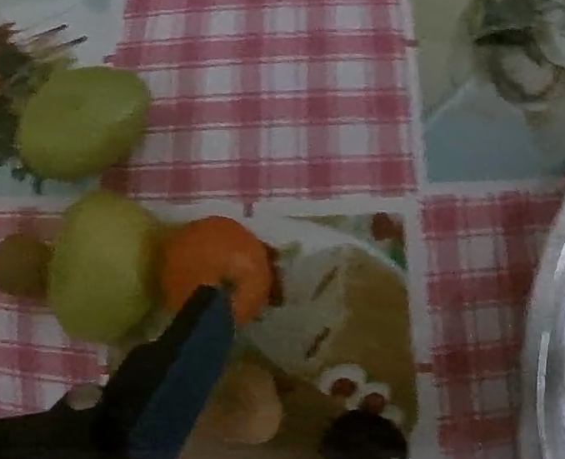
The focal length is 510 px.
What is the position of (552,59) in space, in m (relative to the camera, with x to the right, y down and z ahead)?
(0.111, -0.070, 0.183)

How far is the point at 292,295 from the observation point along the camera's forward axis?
18.2 centimetres

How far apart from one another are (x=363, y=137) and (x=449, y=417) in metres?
0.109

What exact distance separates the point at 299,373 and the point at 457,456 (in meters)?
0.065

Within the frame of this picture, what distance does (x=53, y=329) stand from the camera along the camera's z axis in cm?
19.1

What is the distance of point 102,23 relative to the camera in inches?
8.21

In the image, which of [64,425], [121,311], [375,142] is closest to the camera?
[64,425]

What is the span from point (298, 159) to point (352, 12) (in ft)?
0.219

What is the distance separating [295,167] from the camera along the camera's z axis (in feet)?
0.620

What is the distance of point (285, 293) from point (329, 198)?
0.124ft

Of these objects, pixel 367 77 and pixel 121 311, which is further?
pixel 367 77

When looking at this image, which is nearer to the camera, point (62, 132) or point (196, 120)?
point (62, 132)

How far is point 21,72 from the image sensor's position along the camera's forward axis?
8.29 inches

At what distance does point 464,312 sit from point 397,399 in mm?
40

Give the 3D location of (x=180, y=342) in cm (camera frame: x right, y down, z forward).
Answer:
(-2.1, 2.2, 9.9)

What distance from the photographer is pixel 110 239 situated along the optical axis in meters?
0.157

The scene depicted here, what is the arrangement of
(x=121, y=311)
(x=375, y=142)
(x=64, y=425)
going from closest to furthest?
(x=64, y=425) → (x=121, y=311) → (x=375, y=142)

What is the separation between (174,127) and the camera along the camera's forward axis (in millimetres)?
197

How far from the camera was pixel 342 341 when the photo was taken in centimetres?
17.8

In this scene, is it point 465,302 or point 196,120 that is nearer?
point 465,302

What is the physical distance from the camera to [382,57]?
0.626ft

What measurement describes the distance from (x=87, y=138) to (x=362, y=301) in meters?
0.112

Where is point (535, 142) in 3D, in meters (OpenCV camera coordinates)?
(0.098, -0.032, 0.179)
